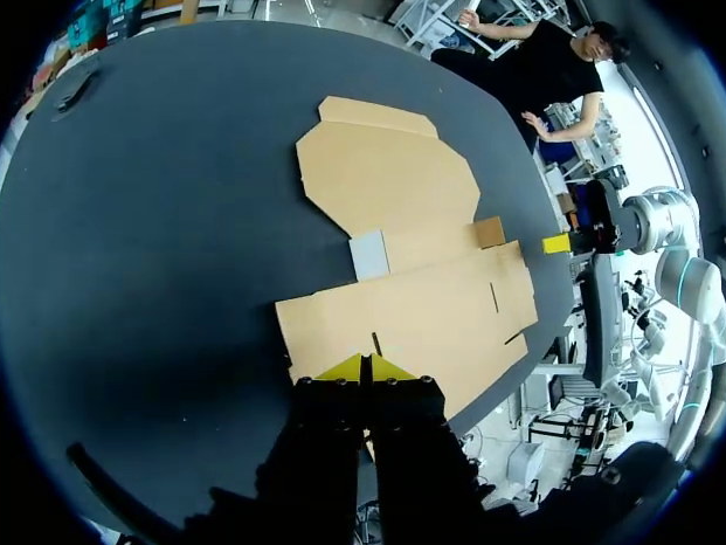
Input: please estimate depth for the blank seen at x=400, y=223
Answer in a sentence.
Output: The camera sees the blank seen at x=400, y=223 at a depth of 9.8 inches.
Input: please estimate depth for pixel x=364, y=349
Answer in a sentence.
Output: The camera sees pixel x=364, y=349 at a depth of 8.1 inches.
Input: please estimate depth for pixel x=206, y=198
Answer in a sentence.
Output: The camera sees pixel x=206, y=198 at a depth of 6.5 inches.
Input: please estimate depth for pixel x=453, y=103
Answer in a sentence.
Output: The camera sees pixel x=453, y=103 at a depth of 14.9 inches.
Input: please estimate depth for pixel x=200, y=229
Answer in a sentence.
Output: The camera sees pixel x=200, y=229 at a depth of 6.3 inches.
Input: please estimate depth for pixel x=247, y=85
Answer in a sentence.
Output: The camera sees pixel x=247, y=85 at a depth of 7.7 inches.
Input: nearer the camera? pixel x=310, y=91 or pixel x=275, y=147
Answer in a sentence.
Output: Depth-wise, of pixel x=310, y=91 and pixel x=275, y=147, the nearer is pixel x=275, y=147.
